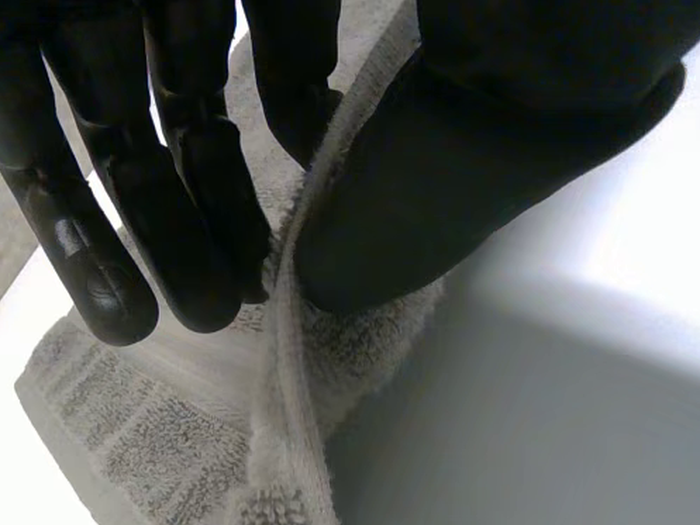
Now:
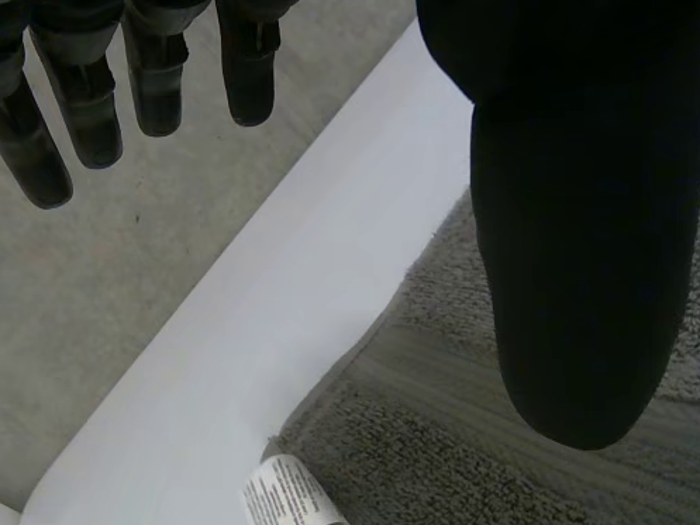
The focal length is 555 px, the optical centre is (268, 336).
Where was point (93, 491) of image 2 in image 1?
out of view
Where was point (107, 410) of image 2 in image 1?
out of view
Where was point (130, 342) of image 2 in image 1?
out of view
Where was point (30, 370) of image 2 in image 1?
out of view
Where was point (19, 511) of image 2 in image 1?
out of view
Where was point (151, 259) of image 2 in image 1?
out of view
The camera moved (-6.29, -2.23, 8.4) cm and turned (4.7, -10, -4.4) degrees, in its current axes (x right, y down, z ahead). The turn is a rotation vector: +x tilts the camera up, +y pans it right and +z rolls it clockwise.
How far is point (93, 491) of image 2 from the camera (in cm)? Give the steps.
Same point in image 1: out of view, so can't triangulate
Estimated depth ≈ 51.0 cm
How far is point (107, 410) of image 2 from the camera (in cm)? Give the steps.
Same point in image 1: out of view, so can't triangulate
Estimated depth ≈ 62.4 cm
